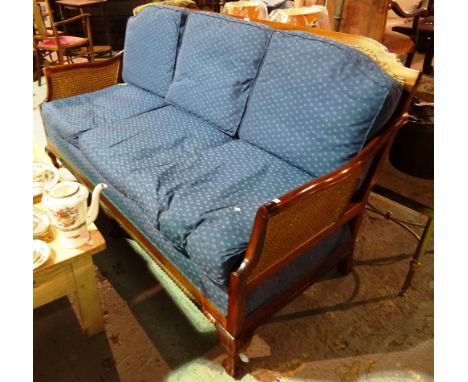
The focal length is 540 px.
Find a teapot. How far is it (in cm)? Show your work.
Location: (72, 211)
Opposite edges: (70, 181), (74, 247)
Size in pixels = √((74 - 70)² + (247 - 181)²) = 66 px
Real size ≈ 19.2 cm
Distance from the camera = focal length × real size / size in pixels = 540 × 19.2 / 66 = 157.1 cm
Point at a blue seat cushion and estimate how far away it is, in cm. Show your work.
Location: (213, 200)
Opposite edges: (151, 220), (305, 172)
Size in pixels = √((305 - 151)² + (220 - 172)²) = 161 px
Real size ≈ 52.6 cm
Distance from the camera = focal length × real size / size in pixels = 540 × 52.6 / 161 = 176.4 cm
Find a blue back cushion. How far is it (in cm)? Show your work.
Location: (317, 102)
Opposite edges: (245, 116), (399, 86)
Size in pixels = √((399 - 245)² + (116 - 86)²) = 157 px
Real size ≈ 53.1 cm
Distance from the camera = focal length × real size / size in pixels = 540 × 53.1 / 157 = 182.6 cm
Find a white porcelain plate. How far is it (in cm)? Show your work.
Location: (43, 177)
Opposite edges: (36, 195), (48, 165)
Size in pixels = √((48 - 36)² + (195 - 165)²) = 32 px
Real size ≈ 11.2 cm
Distance from the camera = focal length × real size / size in pixels = 540 × 11.2 / 32 = 189.0 cm
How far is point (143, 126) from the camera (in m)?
2.207
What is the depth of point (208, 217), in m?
1.656
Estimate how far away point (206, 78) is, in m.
2.191
